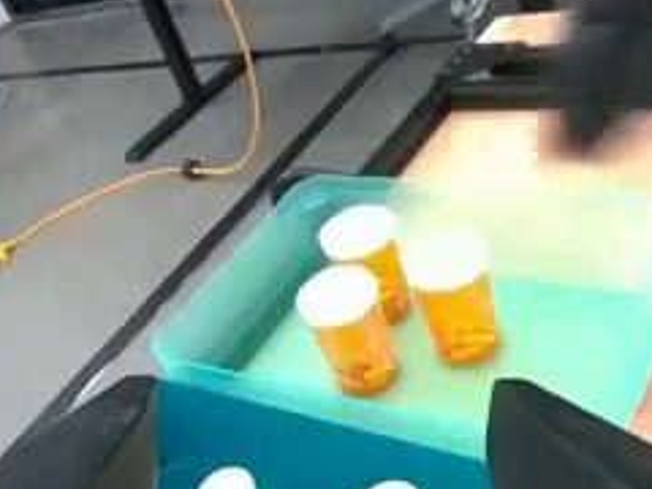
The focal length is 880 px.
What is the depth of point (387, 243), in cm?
52.5
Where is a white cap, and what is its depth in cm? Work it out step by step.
Pixel: (338, 294)
Edge pixels: (297, 297), (378, 297)
Apparent size = 378 - 297 = 81 px
Real size ~ 4.7 cm
Distance = focal length * real size / apparent size = 880 * 4.7 / 81 = 51.1 cm
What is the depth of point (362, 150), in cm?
264.1
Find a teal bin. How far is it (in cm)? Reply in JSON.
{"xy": [588, 243], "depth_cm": 50.5}
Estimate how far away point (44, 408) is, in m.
2.181
